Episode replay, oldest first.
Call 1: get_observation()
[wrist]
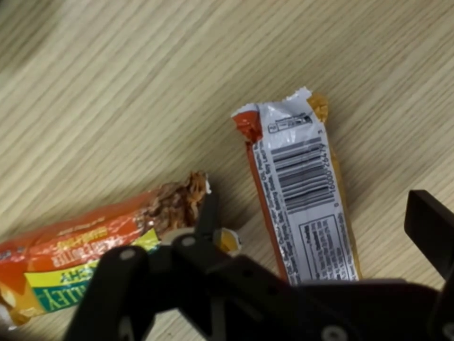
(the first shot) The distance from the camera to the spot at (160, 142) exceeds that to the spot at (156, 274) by 7.4 centimeters.
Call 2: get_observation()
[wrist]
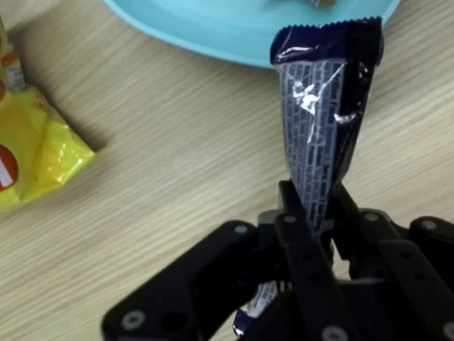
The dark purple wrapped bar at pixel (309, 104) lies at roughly 12.8 centimeters from the camera.
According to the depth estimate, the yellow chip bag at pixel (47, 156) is 23.3 centimeters from the camera.
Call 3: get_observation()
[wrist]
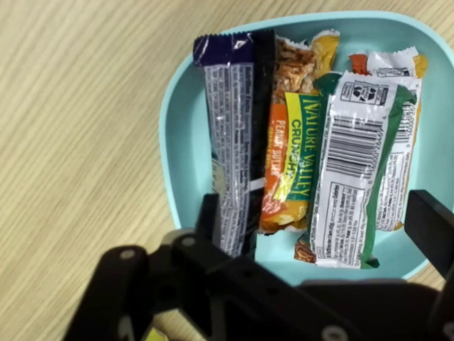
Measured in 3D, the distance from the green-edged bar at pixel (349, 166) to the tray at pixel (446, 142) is 7.9 centimeters.
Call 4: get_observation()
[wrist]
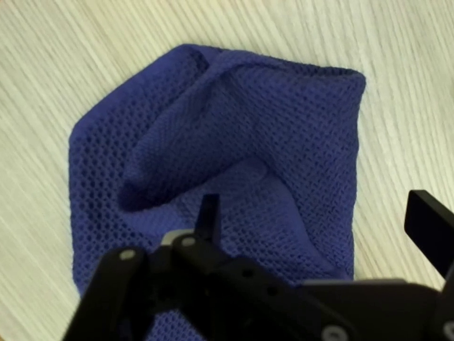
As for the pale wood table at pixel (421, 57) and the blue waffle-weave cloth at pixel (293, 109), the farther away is the pale wood table.
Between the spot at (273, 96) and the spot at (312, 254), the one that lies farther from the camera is the spot at (312, 254).
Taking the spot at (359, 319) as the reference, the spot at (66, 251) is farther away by 15.7 centimeters.
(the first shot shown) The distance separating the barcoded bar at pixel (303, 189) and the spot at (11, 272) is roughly 14.5 centimeters.
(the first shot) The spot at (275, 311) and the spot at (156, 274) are 4.7 centimeters apart.
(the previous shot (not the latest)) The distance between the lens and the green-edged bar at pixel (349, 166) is 18.7 centimeters.
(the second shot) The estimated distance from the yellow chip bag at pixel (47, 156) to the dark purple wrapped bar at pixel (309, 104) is 18.2 centimeters.
